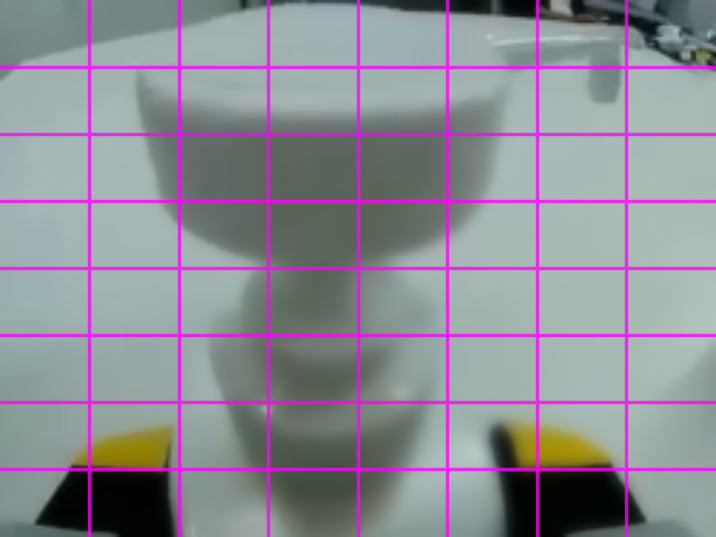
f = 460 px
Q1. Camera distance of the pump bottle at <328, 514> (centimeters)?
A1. About 7.2 cm

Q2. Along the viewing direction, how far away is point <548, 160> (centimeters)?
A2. About 42.5 cm

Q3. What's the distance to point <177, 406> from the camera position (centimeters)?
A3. About 21.7 cm

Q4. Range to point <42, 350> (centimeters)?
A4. About 23.1 cm

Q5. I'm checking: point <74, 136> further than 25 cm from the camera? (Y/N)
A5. Y

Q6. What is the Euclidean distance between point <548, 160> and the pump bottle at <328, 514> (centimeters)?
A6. About 43.2 cm

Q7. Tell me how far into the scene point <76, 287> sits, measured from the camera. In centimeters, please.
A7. About 27.2 cm

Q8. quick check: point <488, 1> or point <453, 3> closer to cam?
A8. Point <488, 1>

